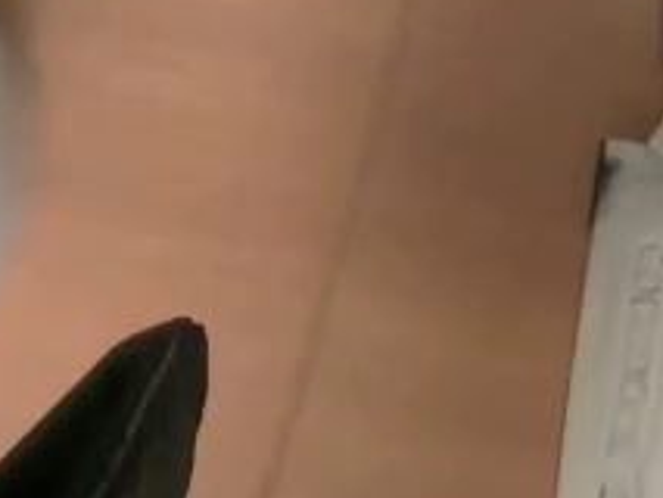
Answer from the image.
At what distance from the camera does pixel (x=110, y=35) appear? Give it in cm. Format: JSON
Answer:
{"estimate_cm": 40.9}
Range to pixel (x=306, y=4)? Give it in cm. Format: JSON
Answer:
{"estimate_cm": 40.4}
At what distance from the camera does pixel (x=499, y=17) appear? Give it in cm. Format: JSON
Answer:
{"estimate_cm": 39.2}
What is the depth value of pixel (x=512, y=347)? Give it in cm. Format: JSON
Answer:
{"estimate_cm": 34.5}
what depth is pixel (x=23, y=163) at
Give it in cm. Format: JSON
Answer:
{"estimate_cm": 39.3}
